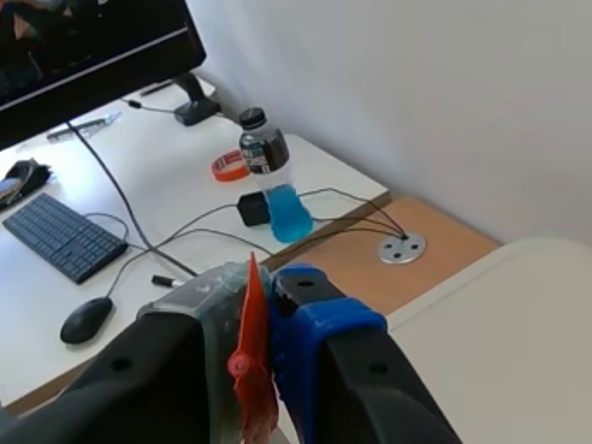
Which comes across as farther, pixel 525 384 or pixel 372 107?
pixel 372 107

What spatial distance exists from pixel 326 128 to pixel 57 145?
2.671 feet

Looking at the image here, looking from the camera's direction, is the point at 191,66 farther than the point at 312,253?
Yes

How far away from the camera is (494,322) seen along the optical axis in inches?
21.57

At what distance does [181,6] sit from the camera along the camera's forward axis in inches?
55.27

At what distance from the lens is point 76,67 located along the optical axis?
1.371 metres

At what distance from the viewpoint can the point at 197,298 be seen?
112mm

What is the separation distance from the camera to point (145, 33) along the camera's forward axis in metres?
1.396

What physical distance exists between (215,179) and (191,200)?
73 mm

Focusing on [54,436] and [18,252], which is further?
[18,252]

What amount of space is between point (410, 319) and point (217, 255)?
61.2 centimetres

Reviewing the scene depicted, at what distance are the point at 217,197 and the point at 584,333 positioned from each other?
2.946 feet

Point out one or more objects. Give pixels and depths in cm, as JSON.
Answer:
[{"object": "monitor", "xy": [14, 4], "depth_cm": 128.9}]

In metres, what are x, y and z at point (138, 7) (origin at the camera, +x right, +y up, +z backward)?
(-0.307, 0.417, -1.371)

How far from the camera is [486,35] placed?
31.59 inches

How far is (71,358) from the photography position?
103.2cm

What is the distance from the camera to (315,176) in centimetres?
127.0

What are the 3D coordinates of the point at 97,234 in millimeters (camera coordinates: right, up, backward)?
(-375, -27, -1300)
